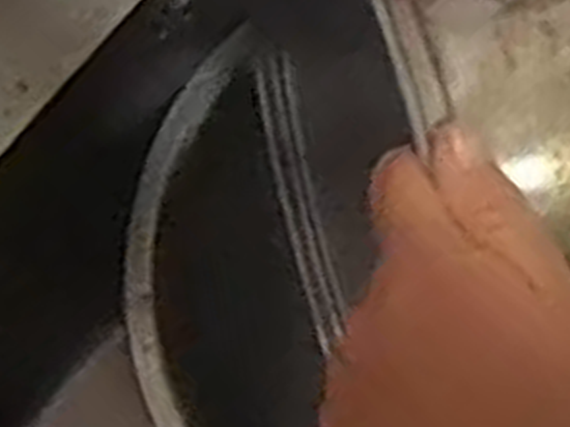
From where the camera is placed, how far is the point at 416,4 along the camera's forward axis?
1.166 ft

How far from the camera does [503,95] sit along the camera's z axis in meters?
0.356

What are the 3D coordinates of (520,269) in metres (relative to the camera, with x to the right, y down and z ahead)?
(0.060, 0.014, 0.329)

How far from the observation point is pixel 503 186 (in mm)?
336

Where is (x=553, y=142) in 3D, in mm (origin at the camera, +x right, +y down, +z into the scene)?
(75, -20, 356)

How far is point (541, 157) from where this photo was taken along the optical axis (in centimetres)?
35.5

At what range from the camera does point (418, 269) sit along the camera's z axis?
0.332 metres

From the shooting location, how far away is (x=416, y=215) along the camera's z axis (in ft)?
1.097

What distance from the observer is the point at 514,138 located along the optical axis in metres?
0.355

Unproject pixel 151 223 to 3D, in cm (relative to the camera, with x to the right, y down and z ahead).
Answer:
(-5.9, 0.4, 57.6)

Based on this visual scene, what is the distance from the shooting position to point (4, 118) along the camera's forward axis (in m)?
0.506

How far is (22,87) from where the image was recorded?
1.685 ft
